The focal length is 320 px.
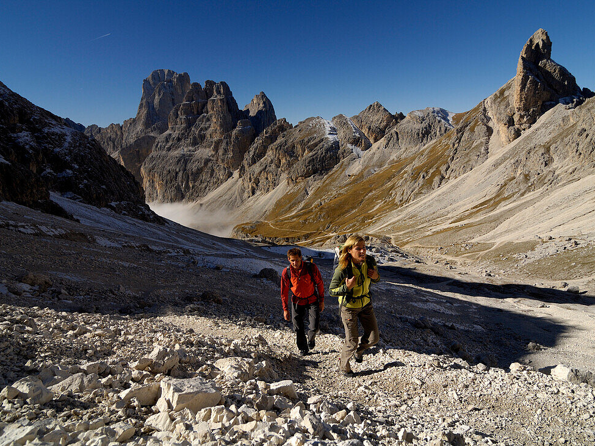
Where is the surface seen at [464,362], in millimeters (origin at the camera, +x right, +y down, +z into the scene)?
(3814, 3184, 7029)

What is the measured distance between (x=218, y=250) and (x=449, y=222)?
160ft

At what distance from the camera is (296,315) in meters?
7.84

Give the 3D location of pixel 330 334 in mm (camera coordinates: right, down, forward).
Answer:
(1007, 3335, 9459)

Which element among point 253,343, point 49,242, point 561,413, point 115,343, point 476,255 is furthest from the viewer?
point 476,255

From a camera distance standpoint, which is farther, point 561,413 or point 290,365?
point 290,365

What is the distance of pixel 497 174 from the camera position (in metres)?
70.8

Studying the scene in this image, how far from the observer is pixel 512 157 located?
72653 millimetres

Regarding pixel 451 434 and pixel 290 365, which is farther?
pixel 290 365

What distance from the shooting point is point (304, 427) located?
3.84m

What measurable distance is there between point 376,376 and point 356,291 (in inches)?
72.9

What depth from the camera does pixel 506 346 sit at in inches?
505

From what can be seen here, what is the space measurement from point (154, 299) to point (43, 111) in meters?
63.6

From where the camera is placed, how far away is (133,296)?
39.9ft

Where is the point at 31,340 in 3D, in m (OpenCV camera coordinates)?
(-4.47, 1.99, 5.57)

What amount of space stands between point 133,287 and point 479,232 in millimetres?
53820

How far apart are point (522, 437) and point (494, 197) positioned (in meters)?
71.4

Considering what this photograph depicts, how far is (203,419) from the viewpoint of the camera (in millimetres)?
3809

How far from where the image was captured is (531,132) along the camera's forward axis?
74126 millimetres

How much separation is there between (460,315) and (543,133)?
74773 millimetres

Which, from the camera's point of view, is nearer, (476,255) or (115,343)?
(115,343)

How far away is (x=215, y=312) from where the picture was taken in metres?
11.2

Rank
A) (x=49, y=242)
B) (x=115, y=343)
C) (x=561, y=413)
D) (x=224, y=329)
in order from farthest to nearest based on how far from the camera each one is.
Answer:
(x=49, y=242) → (x=224, y=329) → (x=115, y=343) → (x=561, y=413)
